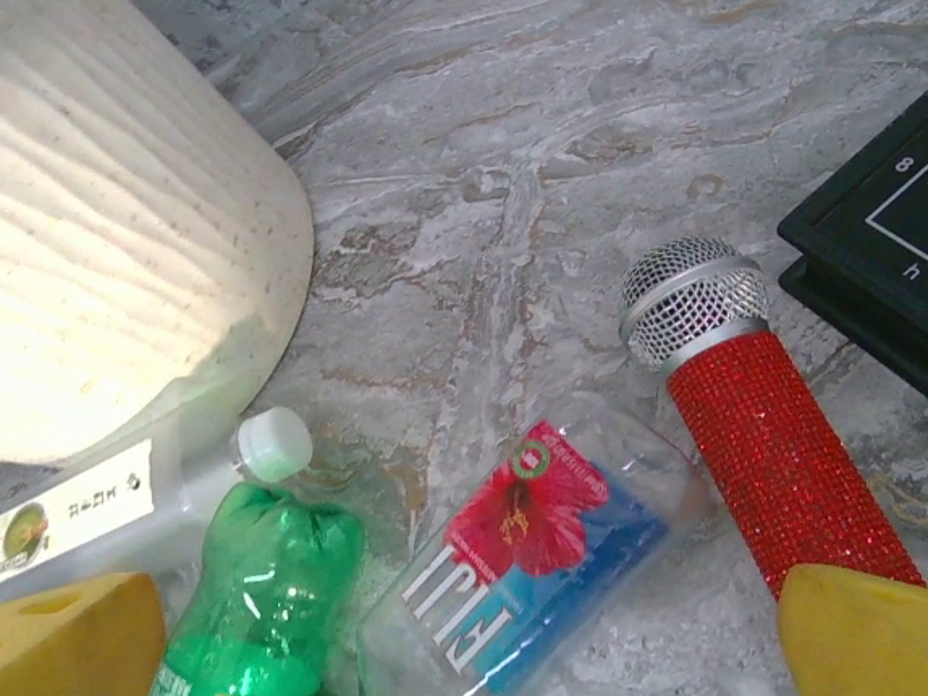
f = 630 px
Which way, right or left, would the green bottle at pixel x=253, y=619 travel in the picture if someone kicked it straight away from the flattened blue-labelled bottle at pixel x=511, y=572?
left
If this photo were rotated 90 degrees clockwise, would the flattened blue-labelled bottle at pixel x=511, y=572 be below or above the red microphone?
above
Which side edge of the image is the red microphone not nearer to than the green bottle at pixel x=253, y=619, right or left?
left
